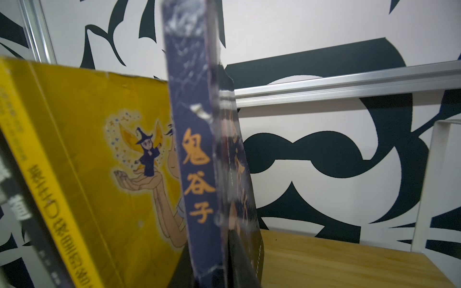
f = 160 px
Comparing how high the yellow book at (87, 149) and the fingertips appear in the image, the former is higher.
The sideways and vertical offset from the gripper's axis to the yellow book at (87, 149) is 6.1 cm to the left and 5.2 cm up.
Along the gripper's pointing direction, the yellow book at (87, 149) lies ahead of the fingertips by 0.6 cm.
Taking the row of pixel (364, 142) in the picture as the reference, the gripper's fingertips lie below it.
